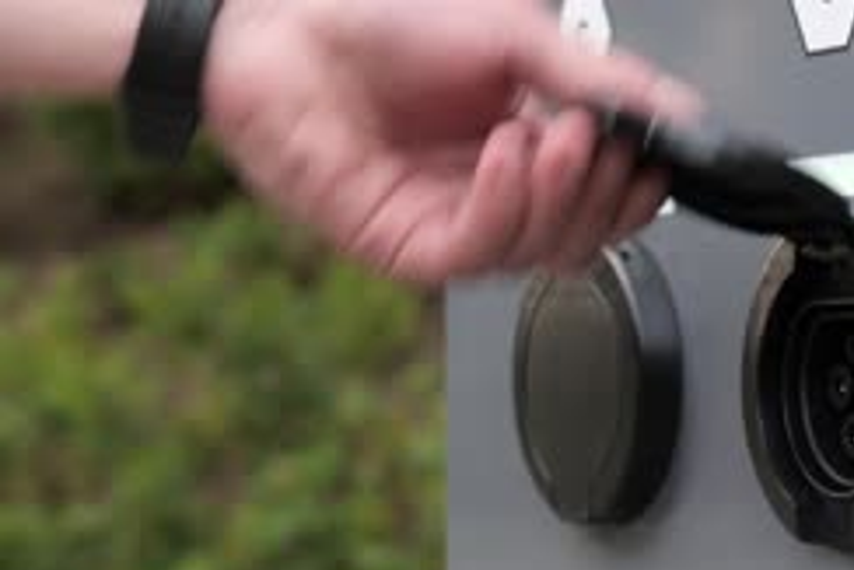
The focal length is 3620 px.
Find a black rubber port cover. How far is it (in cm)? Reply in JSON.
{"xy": [600, 386], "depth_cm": 120.8}
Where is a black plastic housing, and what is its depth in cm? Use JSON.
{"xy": [813, 403], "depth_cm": 111.6}
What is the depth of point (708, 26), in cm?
119.7
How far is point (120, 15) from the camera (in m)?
1.088
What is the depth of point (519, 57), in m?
1.036
